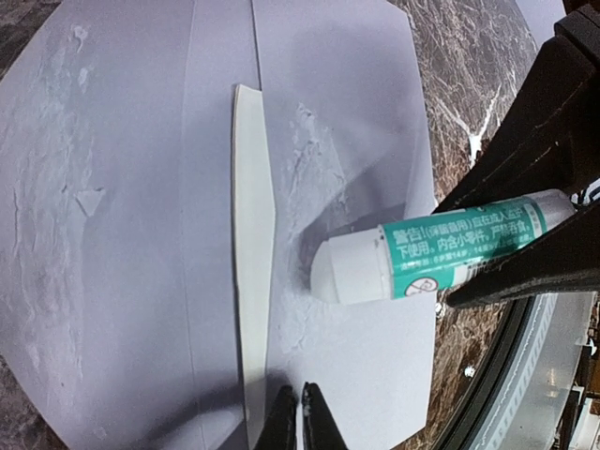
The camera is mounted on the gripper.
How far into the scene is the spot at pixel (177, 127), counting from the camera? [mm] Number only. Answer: 81
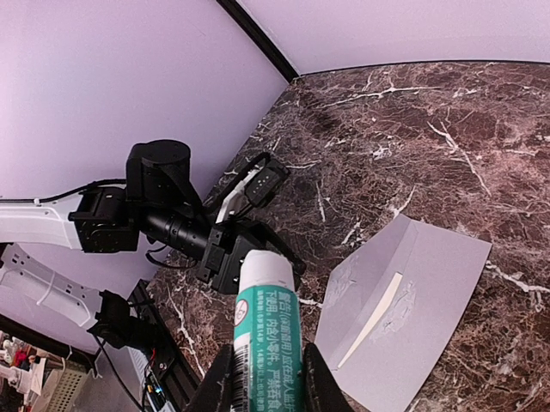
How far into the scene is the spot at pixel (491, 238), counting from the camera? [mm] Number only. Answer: 260
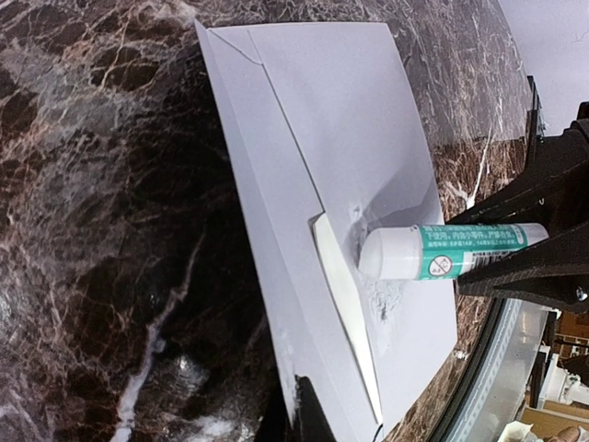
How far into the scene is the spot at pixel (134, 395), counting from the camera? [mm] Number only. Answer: 78
